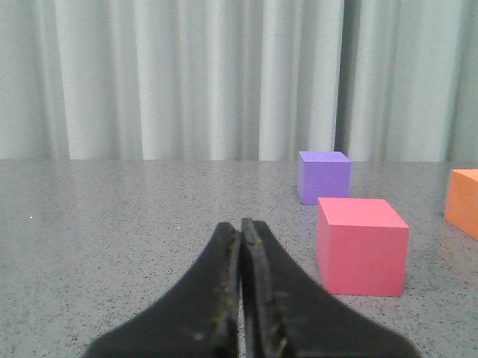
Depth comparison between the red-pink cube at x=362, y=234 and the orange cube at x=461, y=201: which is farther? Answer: the orange cube
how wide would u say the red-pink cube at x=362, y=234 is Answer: around 7.5 cm
